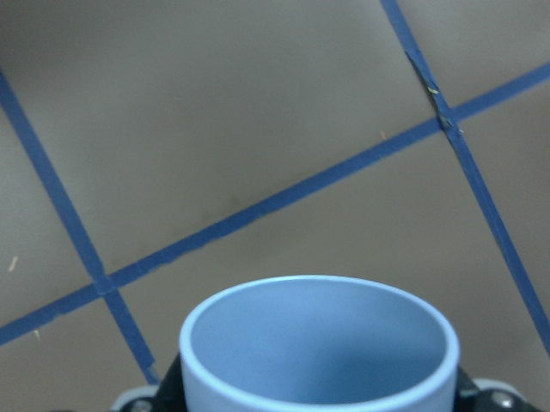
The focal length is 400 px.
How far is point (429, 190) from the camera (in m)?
0.258
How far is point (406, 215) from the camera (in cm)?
25.6
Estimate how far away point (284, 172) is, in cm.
24.9
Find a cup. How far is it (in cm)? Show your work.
Pixel: (304, 342)
Opposite edges: (180, 343), (458, 343)
Span in pixels = 458 − 180 = 278 px
Actual span ≈ 9.9 cm
Depth = focal length × actual span / span in pixels = 400 × 9.9 / 278 = 14.2 cm
